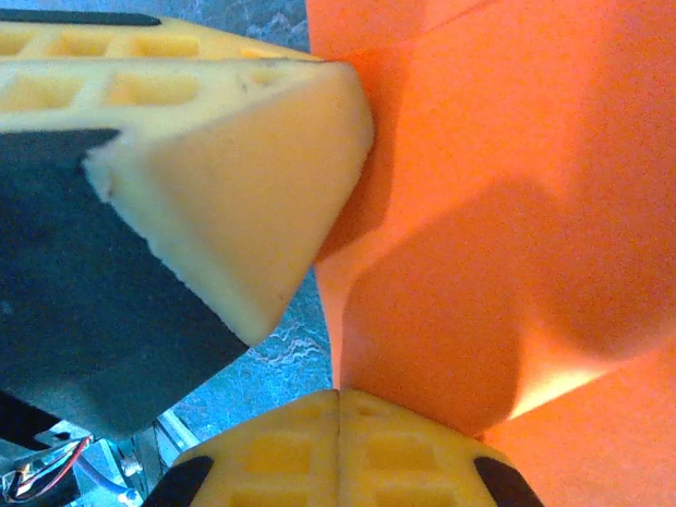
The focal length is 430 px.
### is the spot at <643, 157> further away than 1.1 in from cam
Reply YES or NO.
YES

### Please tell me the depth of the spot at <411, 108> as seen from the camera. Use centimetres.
6.4 cm

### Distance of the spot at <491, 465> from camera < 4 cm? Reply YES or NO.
NO

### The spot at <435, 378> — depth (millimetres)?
73 mm

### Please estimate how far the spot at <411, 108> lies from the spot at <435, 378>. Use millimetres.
45 mm

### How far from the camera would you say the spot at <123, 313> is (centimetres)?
5.0 cm

